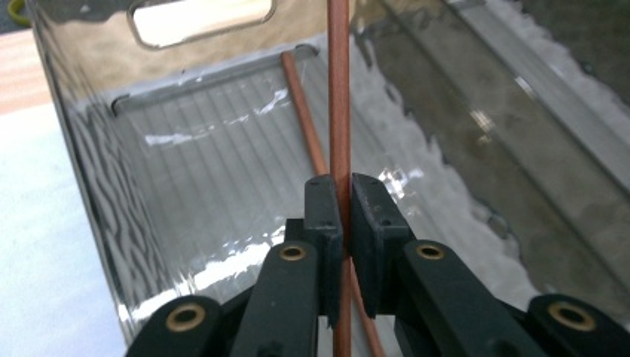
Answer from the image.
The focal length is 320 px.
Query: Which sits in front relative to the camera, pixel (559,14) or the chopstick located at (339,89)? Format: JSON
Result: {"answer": "chopstick located at (339,89)"}
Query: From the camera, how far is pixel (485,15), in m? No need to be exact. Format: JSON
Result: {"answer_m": 0.30}
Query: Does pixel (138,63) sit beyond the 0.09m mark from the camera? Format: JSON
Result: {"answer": true}
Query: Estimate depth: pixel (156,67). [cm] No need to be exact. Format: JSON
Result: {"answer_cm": 20}
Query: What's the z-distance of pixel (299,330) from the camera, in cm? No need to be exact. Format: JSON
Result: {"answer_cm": 5}
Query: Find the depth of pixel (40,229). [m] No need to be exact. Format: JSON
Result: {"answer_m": 0.17}
